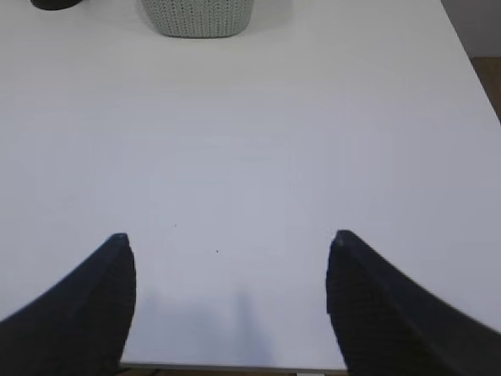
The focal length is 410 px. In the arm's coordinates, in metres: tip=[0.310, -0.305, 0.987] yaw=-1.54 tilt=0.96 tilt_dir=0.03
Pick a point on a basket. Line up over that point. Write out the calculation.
Basket: pixel (216, 12)
Going straight down, the gripper lands at: (225, 344)
Gap right in the image: about -0.006 m
Gap up in the image: about 0.362 m
Image right, in the arm's axes = (cos(yaw), sin(yaw)) = (cos(-1.54), sin(-1.54)) = (0.031, -1.000)
Image up, in the arm's axes = (-sin(yaw), cos(yaw)) = (1.000, 0.031)
Move = gap right * image right + gap up * image up = -0.006 * (0.031, -1.000) + 0.362 * (1.000, 0.031) = (0.362, 0.017) m
Target = tip + move = (0.310, -0.305) + (0.362, 0.017) = (0.672, -0.288) m
Distance to move = sqrt(0.362^2 + 0.017^2) = 0.362 m
Lined up already (within 0.02 m)? 0.362 >= 0.02, so no
